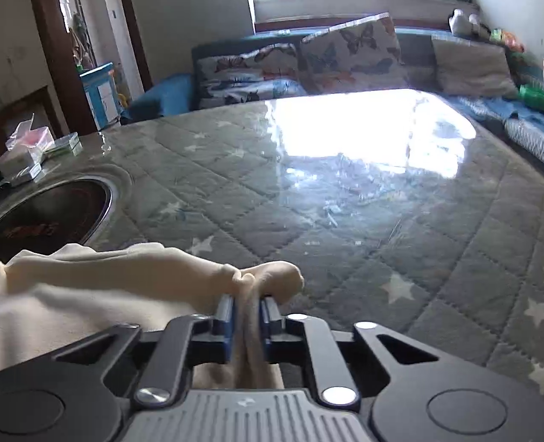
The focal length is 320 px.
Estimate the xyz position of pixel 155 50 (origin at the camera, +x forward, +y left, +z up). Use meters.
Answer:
(1.908, 0.799, 1.220)

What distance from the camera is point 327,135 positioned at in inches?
15.70

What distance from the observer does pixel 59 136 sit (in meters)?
2.243

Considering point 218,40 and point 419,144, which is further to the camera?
point 218,40

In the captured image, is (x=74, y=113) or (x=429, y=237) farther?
(x=74, y=113)

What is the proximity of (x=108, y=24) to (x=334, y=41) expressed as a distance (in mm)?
3499

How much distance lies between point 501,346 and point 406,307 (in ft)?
0.227

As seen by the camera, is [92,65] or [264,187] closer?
[264,187]

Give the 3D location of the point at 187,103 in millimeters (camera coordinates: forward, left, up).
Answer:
(1669, 468, 669)

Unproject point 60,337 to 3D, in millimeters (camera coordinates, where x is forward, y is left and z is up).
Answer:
(147, 123, -69)

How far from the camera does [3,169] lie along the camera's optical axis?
1.495ft

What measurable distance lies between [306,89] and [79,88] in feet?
6.378

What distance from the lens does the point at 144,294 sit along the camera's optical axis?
0.172 meters

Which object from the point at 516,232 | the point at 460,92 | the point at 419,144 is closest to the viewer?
the point at 516,232

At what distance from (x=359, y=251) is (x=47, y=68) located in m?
2.816

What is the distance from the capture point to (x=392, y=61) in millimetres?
1697

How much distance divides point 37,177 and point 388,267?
22.62 inches

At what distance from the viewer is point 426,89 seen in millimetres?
1704

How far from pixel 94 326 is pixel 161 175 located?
24.3cm

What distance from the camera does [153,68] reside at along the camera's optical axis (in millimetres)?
1983

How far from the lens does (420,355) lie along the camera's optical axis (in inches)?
2.75

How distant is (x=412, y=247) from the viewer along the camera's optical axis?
220 mm

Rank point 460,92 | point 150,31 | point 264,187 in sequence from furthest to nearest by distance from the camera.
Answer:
point 150,31
point 460,92
point 264,187
